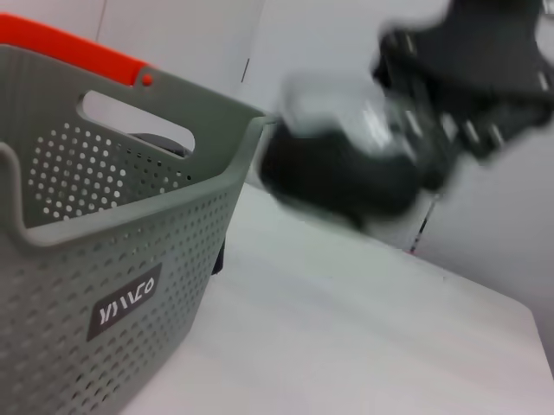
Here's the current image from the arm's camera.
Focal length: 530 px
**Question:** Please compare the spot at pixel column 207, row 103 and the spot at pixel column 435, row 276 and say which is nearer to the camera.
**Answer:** spot at pixel column 207, row 103

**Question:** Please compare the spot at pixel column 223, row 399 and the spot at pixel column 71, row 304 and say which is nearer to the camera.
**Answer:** spot at pixel column 71, row 304

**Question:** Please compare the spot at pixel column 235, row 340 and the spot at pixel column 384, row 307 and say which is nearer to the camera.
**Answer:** spot at pixel column 235, row 340

